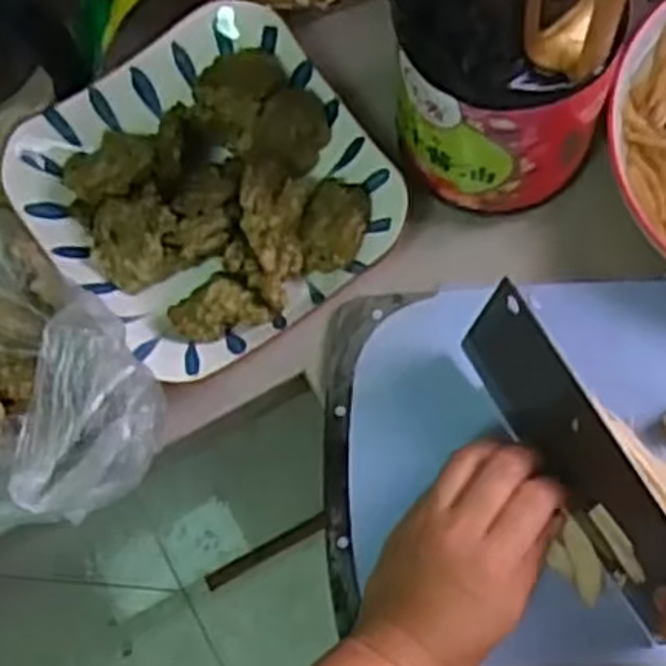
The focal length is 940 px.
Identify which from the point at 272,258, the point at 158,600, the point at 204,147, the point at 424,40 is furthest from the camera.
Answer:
the point at 158,600

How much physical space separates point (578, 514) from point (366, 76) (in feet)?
1.018

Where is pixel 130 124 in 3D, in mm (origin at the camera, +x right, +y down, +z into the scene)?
(-118, -120, 587)

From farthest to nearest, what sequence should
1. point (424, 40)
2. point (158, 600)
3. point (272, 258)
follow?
1. point (158, 600)
2. point (272, 258)
3. point (424, 40)

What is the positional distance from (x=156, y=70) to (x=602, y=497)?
1.161 feet

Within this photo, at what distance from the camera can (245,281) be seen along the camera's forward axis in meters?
0.524

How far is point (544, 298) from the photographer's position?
1.774 feet

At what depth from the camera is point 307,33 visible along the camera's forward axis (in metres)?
0.608

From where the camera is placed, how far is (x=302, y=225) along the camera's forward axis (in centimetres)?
54.6

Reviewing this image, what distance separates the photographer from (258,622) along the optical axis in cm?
128.2

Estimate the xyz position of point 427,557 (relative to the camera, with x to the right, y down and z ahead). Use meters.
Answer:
(0.046, 0.109, 0.443)

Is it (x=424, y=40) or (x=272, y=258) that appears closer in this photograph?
(x=424, y=40)

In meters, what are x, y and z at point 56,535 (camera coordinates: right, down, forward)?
(-0.346, 0.258, 1.186)

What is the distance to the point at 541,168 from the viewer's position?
0.500 metres

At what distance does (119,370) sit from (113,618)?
2.922 feet

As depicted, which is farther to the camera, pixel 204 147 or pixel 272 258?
pixel 204 147

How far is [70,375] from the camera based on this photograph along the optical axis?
1.525ft

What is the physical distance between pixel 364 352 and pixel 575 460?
141 mm

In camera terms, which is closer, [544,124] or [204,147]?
[544,124]

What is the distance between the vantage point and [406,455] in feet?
1.727

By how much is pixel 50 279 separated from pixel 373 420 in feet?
0.646

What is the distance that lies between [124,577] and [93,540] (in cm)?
7.0

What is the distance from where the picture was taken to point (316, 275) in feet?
1.792
